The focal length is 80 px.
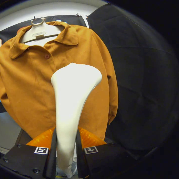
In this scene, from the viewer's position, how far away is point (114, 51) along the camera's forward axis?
2.357 feet

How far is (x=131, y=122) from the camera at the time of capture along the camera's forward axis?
62.1 centimetres

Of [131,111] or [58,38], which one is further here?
[131,111]

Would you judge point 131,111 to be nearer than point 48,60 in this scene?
No

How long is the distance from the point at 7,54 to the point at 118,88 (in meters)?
0.821

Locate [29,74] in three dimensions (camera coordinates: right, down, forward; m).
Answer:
(-0.174, -0.057, 0.192)

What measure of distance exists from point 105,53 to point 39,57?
0.801 feet

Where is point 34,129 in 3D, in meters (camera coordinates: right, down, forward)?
(-0.191, 0.174, 0.214)

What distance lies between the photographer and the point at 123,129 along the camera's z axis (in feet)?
2.247

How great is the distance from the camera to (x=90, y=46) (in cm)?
25.1

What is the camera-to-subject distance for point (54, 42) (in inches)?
7.67

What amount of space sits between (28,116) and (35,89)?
0.382 ft

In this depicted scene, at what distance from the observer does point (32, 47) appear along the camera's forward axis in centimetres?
16.6

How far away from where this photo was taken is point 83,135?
0.339 ft

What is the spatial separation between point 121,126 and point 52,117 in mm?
733

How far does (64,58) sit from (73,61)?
0.029 metres

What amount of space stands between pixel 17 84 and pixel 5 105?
0.373 ft

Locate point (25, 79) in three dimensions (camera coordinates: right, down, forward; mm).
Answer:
(-190, -38, 189)

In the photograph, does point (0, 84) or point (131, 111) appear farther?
point (131, 111)

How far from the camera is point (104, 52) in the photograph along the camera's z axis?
296 mm

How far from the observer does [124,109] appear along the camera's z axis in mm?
703
